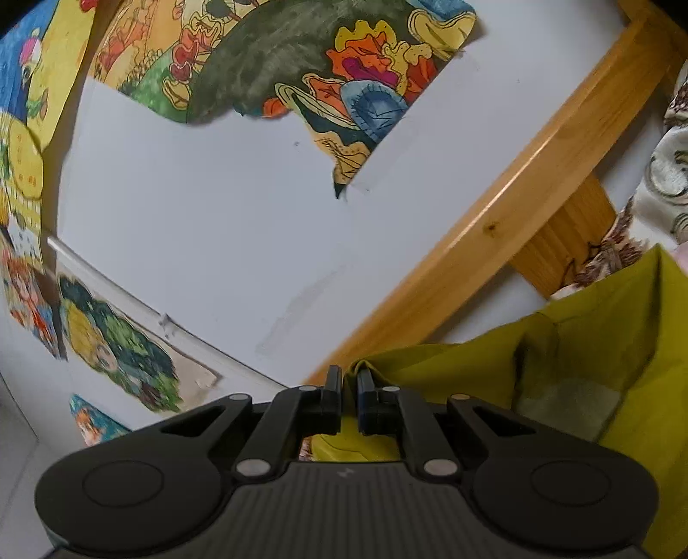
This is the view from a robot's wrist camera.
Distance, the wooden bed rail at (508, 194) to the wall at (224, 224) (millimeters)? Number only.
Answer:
276
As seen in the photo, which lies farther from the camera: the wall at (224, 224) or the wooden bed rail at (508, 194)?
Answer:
wall
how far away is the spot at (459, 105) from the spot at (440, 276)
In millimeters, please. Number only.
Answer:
156
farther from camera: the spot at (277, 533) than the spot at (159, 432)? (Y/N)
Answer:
N.
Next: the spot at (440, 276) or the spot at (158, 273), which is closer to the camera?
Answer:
spot at (440, 276)
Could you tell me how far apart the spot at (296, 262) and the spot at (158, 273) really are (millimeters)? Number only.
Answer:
193
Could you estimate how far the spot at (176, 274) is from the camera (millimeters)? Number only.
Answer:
361
